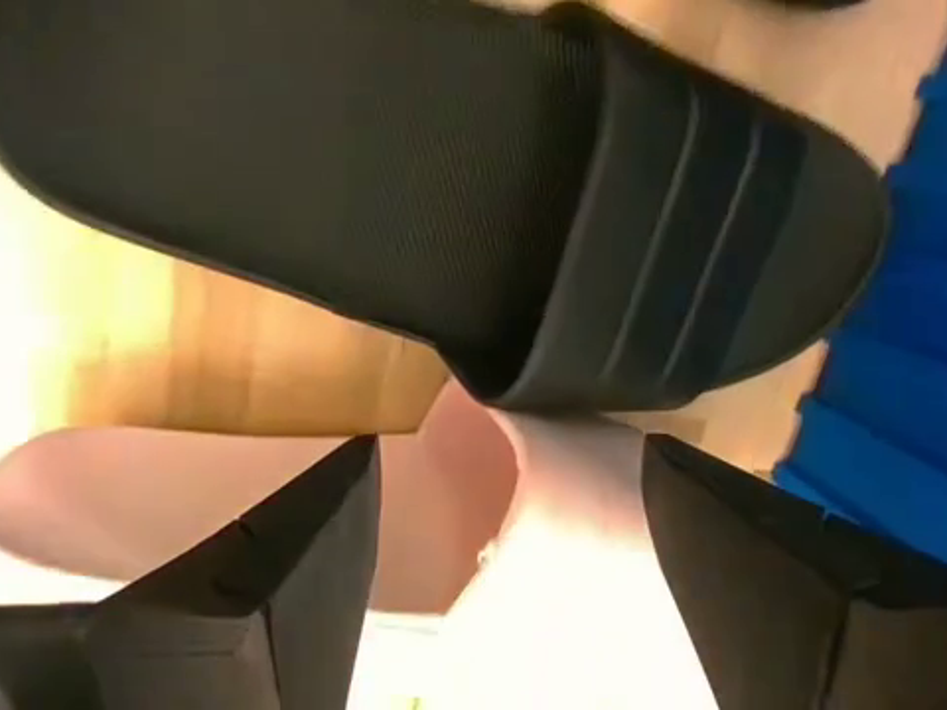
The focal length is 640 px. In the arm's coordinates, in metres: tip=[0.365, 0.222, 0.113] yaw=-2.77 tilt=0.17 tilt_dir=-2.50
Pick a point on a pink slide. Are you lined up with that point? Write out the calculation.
Pink slide: pixel (517, 515)
Spot straight below the gripper: (456, 326)
Gap right in the image ≈ 0.004 m
Gap up in the image ≈ -0.027 m
Image right, in the arm's axes = (cos(yaw), sin(yaw)) = (cos(-2.77), sin(-2.77)) = (-0.932, -0.363)
Image up, in the arm's axes = (-sin(yaw), cos(yaw)) = (0.363, -0.932)
Move = gap right * image right + gap up * image up = 0.004 * (-0.932, -0.363) + (-0.027) * (0.363, -0.932) = (-0.014, 0.024) m
Goal = tip + move = (0.365, 0.222) + (-0.014, 0.024) = (0.351, 0.246) m
Distance to move = sqrt((-0.014)^2 + 0.024^2) = 0.028 m
Lined up (within 0.02 m)? 0.028 >= 0.02, so no
